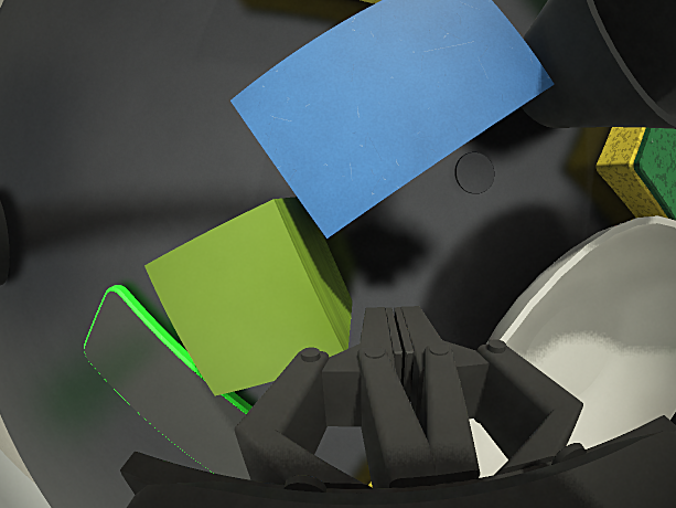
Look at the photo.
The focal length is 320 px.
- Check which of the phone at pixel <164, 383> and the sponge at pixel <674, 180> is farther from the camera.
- The phone
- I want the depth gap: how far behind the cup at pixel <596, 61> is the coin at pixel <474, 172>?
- About 7.3 cm
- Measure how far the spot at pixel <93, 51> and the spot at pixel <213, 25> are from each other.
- About 9.5 cm
